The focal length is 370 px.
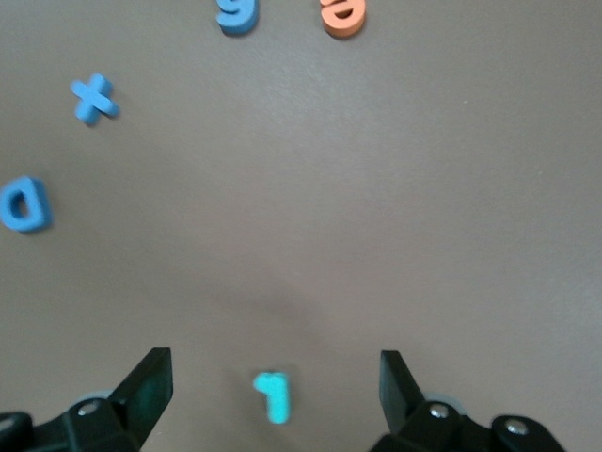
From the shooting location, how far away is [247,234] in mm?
214

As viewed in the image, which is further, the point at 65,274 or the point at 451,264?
the point at 65,274

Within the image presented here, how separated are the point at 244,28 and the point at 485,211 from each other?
175mm

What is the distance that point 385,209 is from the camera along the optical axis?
0.204 meters

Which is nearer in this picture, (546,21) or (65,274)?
(546,21)

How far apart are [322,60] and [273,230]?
0.339 ft

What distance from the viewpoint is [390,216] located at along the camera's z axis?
20.4cm

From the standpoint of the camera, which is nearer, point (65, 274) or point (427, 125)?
point (427, 125)

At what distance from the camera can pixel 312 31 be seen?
21.4 cm

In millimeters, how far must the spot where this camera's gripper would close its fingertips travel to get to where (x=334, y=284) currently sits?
58

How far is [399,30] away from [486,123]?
0.240 feet

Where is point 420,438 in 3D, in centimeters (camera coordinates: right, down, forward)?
(3.0, 5.4, 9.2)

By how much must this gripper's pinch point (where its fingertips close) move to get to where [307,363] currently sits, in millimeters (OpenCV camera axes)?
(13, 18, 42)

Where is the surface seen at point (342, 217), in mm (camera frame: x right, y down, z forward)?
(22, -6, 207)

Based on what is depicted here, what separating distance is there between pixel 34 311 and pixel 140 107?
146 mm

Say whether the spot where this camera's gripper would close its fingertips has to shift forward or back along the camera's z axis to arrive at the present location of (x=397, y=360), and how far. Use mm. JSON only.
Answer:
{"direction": "back", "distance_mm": 25}

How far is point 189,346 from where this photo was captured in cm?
21.5

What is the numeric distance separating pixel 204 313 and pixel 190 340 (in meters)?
0.018

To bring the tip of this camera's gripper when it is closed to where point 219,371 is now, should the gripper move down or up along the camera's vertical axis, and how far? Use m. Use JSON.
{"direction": "down", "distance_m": 0.025}

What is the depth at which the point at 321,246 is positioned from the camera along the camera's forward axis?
20.8 cm

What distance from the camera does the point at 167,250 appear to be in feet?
0.720

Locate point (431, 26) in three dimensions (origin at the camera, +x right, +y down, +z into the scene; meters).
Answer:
(0.073, -0.114, 0.206)

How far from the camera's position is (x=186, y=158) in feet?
0.724

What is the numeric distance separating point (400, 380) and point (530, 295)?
0.114 meters

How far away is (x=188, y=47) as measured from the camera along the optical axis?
22.4cm
